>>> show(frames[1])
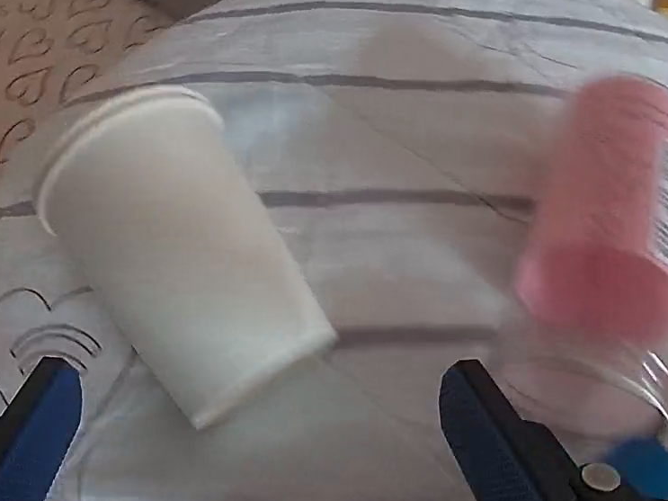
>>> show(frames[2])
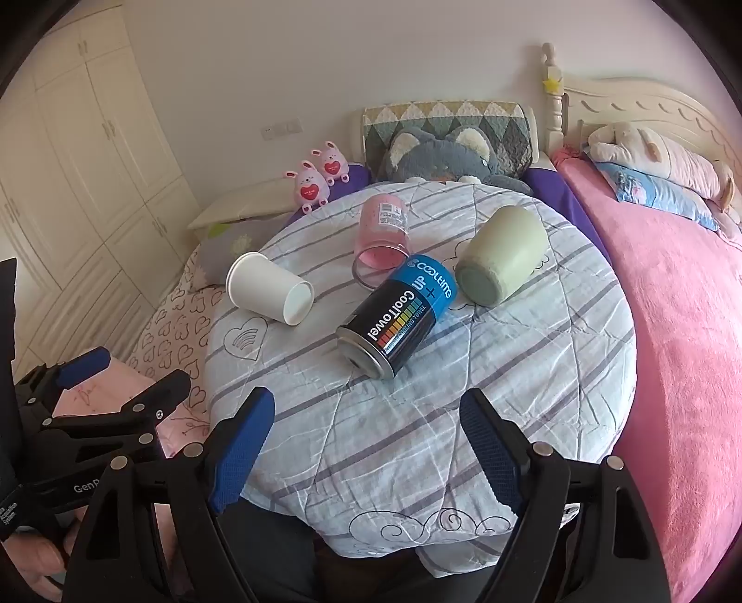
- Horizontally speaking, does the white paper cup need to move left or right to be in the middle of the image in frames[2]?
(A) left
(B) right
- (B) right
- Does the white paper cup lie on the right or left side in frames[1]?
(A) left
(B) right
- (A) left
